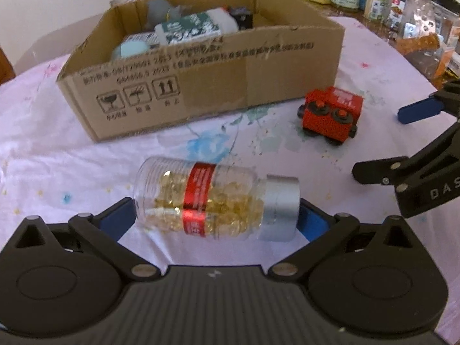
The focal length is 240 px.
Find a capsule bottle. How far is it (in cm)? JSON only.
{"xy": [214, 200], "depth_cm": 12.0}
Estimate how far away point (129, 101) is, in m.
0.187
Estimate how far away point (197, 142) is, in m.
0.204
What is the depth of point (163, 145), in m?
0.204
